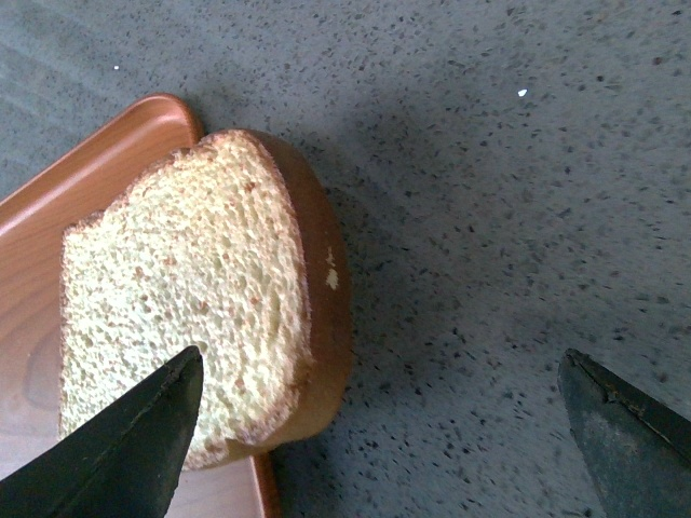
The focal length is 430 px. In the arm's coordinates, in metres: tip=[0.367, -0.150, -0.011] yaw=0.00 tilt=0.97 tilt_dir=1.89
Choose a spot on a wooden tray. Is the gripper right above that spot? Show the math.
Wooden tray: pixel (82, 182)
Where the gripper would land: (426, 380)
Offset right in the image ≈ -0.179 m
Offset up in the image ≈ 0.108 m
Image right, in the arm's axes = (cos(yaw), sin(yaw)) = (cos(0.00), sin(0.00)) = (1.000, 0.000)
Image up, in the arm's axes = (-sin(yaw), cos(yaw)) = (0.000, 1.000)
Move = offset right * image right + offset up * image up = -0.179 * (1.000, 0.000) + 0.108 * (0.000, 1.000) = (-0.179, 0.108) m
New position = tip + move = (0.367, -0.150) + (-0.179, 0.108) = (0.188, -0.042) m
Distance to move = sqrt((-0.179)^2 + 0.108^2) = 0.209 m
Lined up (within 0.02 m)? 0.209 >= 0.02, so no
